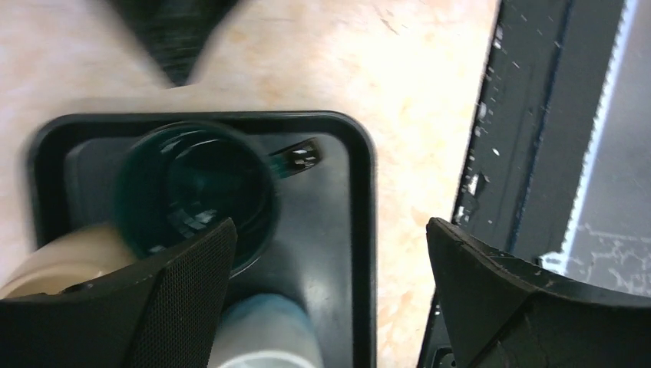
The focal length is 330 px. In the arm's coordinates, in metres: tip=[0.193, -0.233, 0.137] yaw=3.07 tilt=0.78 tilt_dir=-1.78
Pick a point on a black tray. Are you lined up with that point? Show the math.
Black tray: at (315, 267)
Spot straight below the gripper: (309, 192)
Offset right in the image ~ 0.005 m
Offset up in the image ~ -0.065 m
Image right, in the arm's axes = (cos(yaw), sin(yaw)) = (cos(3.07), sin(3.07)) = (-0.997, 0.072)
Image up, in the arm's axes = (-sin(yaw), cos(yaw)) = (-0.072, -0.997)
Move = offset right * image right + offset up * image up = 0.005 * (-0.997, 0.072) + (-0.065) * (-0.072, -0.997) = (0.000, 0.065) m
Goal = tip + move = (0.193, -0.233) + (0.000, 0.065) = (0.193, -0.168) m
Length of the move = sqrt(0.000**2 + 0.065**2) = 0.065 m
Lined up (within 0.02 m)? 0.065 >= 0.02, so no
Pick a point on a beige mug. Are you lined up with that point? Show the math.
Beige mug: at (89, 253)
Spot straight below the gripper: (309, 192)
Offset right in the image ~ -0.125 m
Offset up in the image ~ -0.021 m
Image right, in the arm's axes = (cos(yaw), sin(yaw)) = (cos(3.07), sin(3.07)) = (-0.997, 0.072)
Image up, in the arm's axes = (-sin(yaw), cos(yaw)) = (-0.072, -0.997)
Move = offset right * image right + offset up * image up = -0.125 * (-0.997, 0.072) + (-0.021) * (-0.072, -0.997) = (0.126, 0.012) m
Goal = tip + move = (0.193, -0.233) + (0.126, 0.012) = (0.319, -0.221) m
Length of the move = sqrt(0.126**2 + 0.012**2) = 0.127 m
Lined up (within 0.02 m)? 0.127 >= 0.02, so no
